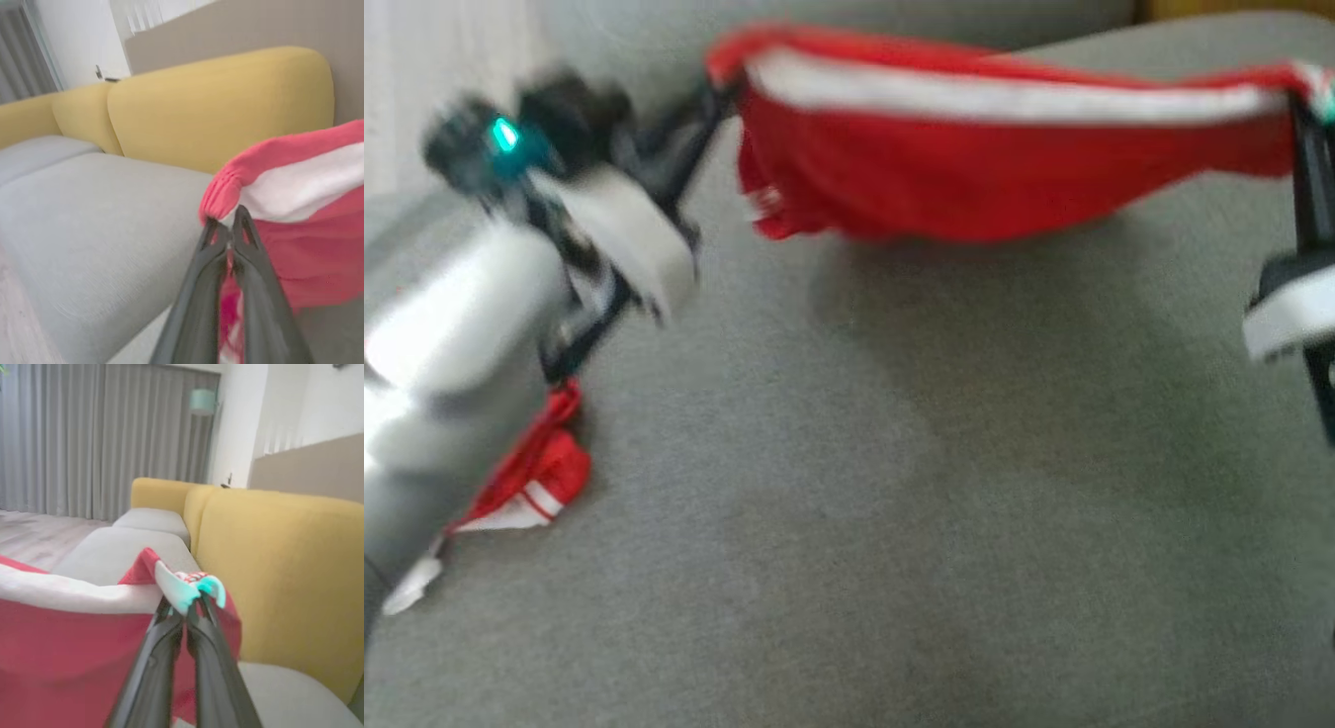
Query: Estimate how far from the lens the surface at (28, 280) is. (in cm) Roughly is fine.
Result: 61
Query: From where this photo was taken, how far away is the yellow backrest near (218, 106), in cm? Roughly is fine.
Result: 76
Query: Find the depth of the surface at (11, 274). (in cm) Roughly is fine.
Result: 120
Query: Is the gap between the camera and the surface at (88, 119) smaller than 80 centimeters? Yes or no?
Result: No
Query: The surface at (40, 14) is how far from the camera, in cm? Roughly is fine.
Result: 261
